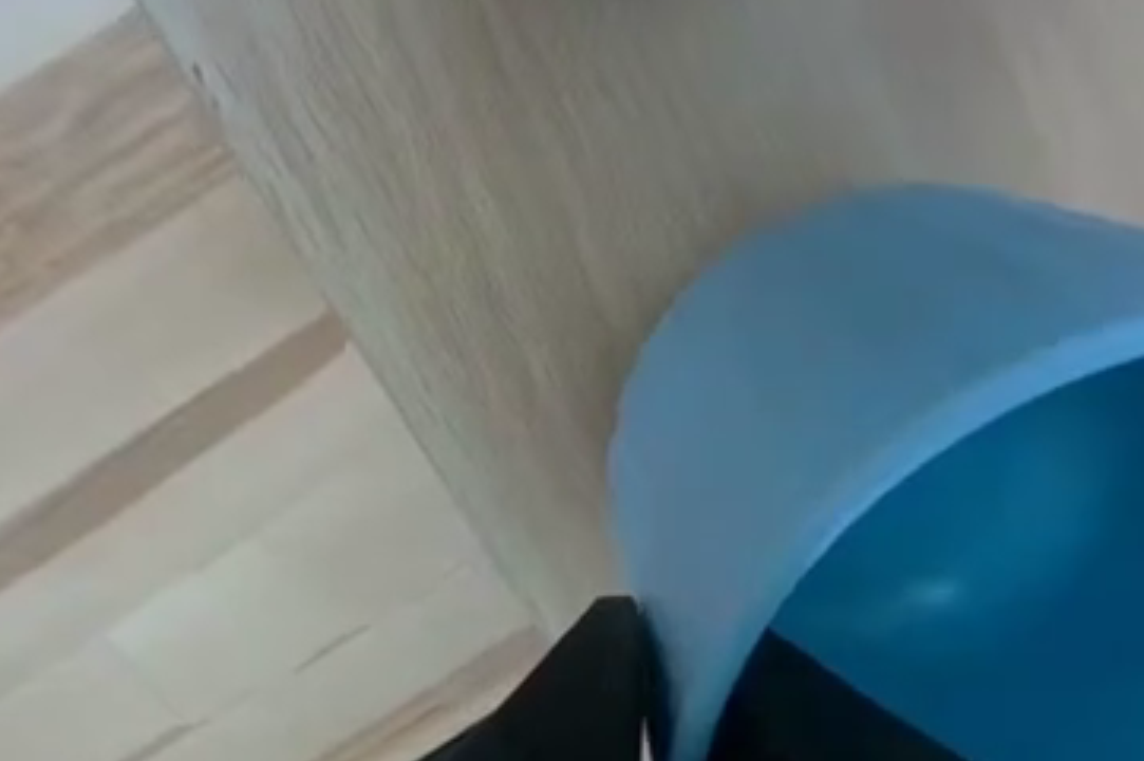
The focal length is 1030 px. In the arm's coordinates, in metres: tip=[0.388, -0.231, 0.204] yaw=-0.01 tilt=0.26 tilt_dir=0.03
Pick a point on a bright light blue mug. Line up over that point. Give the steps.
Bright light blue mug: pixel (1113, 477)
Going straight down, the gripper lands at: (515, 443)
Offset right in the image: about 0.078 m
Offset up in the image: about 0.003 m
Image right, in the arm's axes = (cos(yaw), sin(yaw)) = (cos(-0.01), sin(-0.01)) = (1.000, -0.010)
Image up, in the arm's axes = (-sin(yaw), cos(yaw)) = (0.010, 1.000)
Move = offset right * image right + offset up * image up = 0.078 * (1.000, -0.010) + 0.003 * (0.010, 1.000) = (0.078, 0.002) m
New position = tip + move = (0.388, -0.231) + (0.078, 0.002) = (0.466, -0.229) m
Length of the move = sqrt(0.078^2 + 0.002^2) = 0.078 m
Lined up before moving (within 0.02 m)? 0.078 >= 0.02, so no
